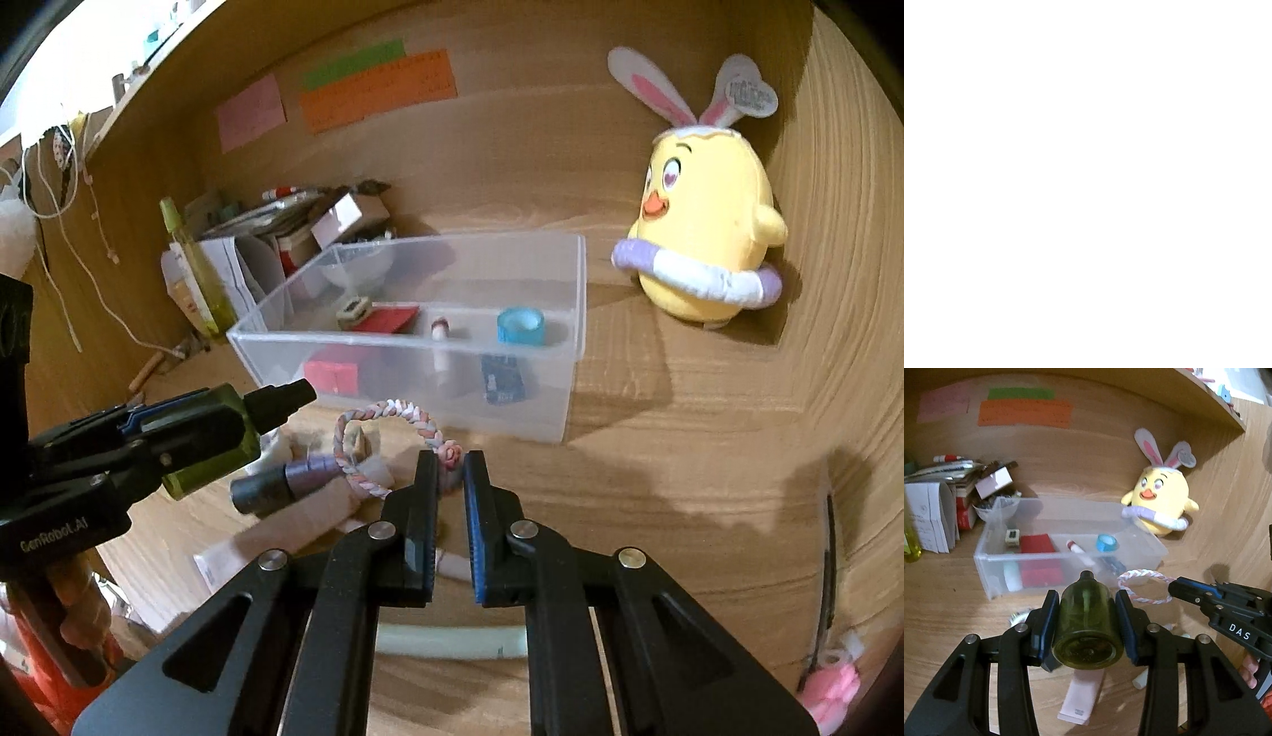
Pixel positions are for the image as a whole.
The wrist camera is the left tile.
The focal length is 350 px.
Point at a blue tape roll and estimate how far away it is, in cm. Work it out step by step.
Position in the image: (520, 326)
Opposite edges: (497, 327), (545, 327)
Size in the image = 545 − 497 = 48 px
True size ≈ 3.8 cm
Depth = focal length × true size ÷ size in the image = 350 × 3.8 ÷ 48 = 27.7 cm
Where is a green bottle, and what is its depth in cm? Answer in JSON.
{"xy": [220, 466], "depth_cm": 12.6}
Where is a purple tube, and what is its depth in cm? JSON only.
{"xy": [283, 485], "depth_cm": 19.2}
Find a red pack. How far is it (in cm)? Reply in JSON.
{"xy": [391, 320], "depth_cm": 32.8}
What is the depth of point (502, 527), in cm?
7.8
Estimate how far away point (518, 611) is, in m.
0.14
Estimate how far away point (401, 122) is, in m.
0.33
